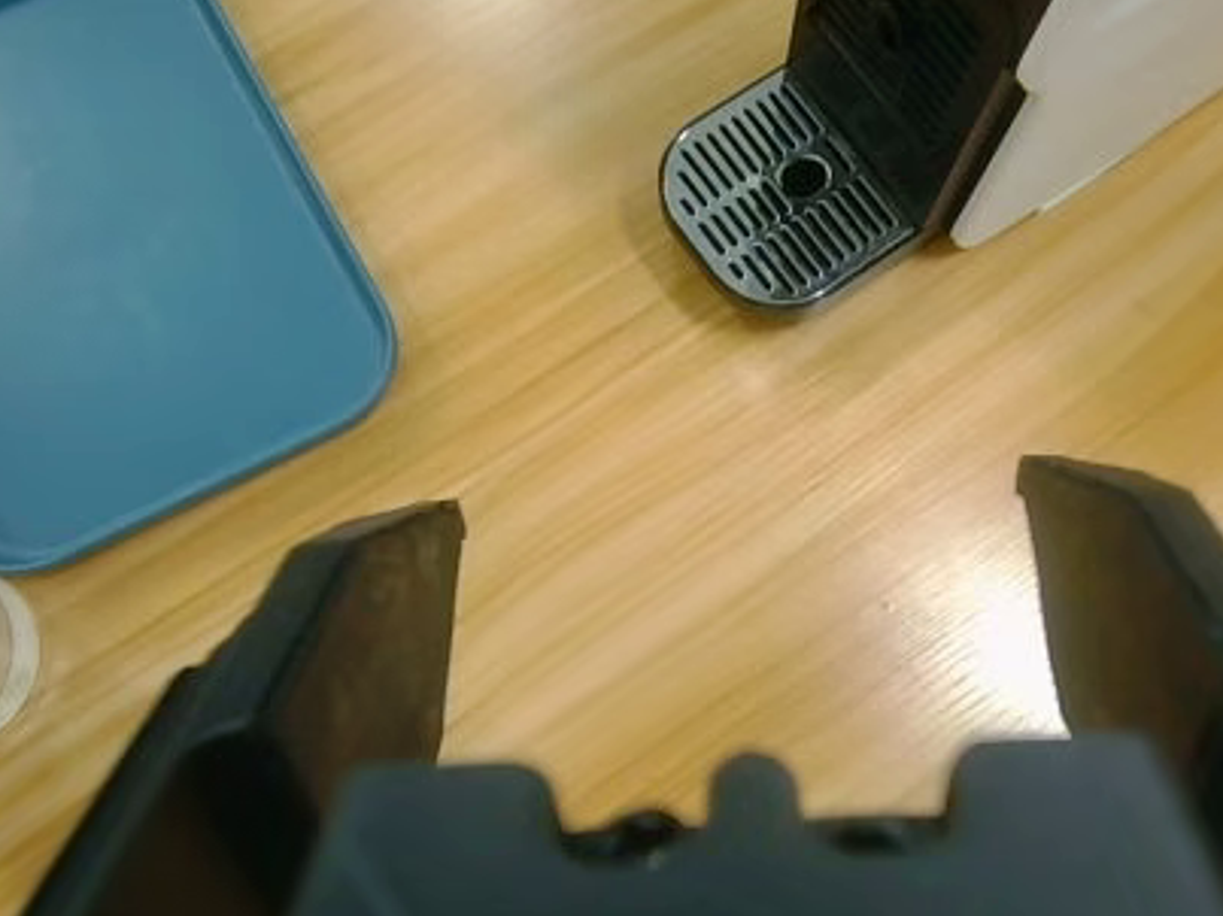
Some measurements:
(1) If a sorter got both items wrong, which would it have put in the 'small' bin: the blue tray @ (104, 295) or the drip tray @ (784, 213)?
Solution: the blue tray
(2) If the drip tray @ (784, 213) were set centered on the blue tray @ (104, 295), would some of the blue tray @ (104, 295) still show around it when seen from above?
Solution: yes
